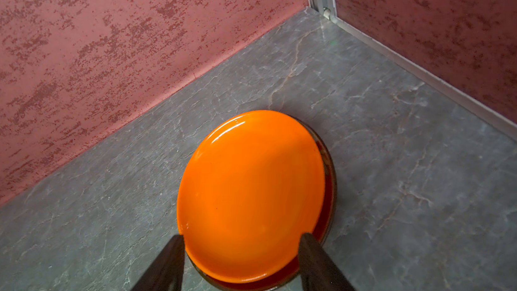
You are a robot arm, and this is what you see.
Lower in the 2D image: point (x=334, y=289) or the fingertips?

Point (x=334, y=289).

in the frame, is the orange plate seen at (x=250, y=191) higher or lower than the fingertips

Higher.

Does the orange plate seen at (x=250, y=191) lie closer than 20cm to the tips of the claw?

Yes.

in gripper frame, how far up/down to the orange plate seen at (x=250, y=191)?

Down 6.1cm.

